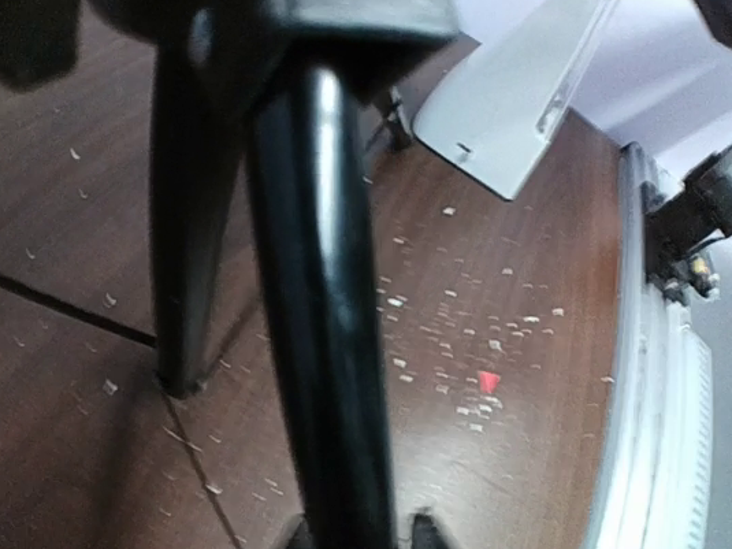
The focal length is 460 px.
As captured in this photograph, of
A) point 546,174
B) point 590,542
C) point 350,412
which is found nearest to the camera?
point 350,412

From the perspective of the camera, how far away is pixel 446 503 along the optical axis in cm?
22.5

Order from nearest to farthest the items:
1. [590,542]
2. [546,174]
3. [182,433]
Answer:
[182,433]
[590,542]
[546,174]

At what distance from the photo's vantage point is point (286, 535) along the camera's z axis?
18.9 centimetres

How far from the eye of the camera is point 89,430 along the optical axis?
179mm

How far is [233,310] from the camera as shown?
240 millimetres

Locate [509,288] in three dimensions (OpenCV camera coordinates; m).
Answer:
(0.106, 0.010, 0.330)

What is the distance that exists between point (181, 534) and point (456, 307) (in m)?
0.214

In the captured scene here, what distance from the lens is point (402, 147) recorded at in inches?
14.54

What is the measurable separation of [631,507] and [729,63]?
60.0 centimetres

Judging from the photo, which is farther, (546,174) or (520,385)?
(546,174)

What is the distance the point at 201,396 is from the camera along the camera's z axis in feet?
0.689

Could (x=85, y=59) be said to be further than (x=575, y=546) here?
Yes

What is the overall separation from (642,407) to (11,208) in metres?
0.475

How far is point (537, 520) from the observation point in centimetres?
23.7

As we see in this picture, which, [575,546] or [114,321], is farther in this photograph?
[575,546]

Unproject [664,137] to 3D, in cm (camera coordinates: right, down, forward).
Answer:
(45.5, -21.4, 58.4)

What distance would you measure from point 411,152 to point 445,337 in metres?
0.166

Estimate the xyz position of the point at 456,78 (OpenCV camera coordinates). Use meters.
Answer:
(0.073, -0.159, 0.346)

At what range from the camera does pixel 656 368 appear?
0.353 m

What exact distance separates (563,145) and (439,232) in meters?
0.272

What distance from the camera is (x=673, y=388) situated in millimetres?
348

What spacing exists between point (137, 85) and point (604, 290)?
0.427 m
